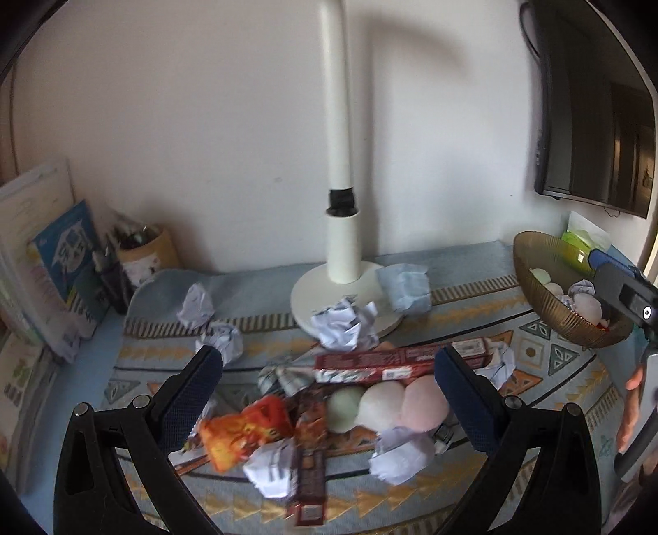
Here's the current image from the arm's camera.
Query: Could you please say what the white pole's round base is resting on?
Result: The round base is resting on the patterned cloth.
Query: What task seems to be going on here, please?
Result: It looks like a gripper is being used to sort or clear away a pile of crumpled paper, packets and round objects, some of which are in a bowl.
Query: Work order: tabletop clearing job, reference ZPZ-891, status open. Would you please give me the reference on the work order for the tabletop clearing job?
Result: The work order's reference is ZPZ-891.
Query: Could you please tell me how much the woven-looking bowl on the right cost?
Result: I'm sorry, but the bowl's price can't be told from this photo.
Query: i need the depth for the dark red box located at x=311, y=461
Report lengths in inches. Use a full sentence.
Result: From where the picture was taken, the dark red box located at x=311, y=461 is about 7.3 inches away.
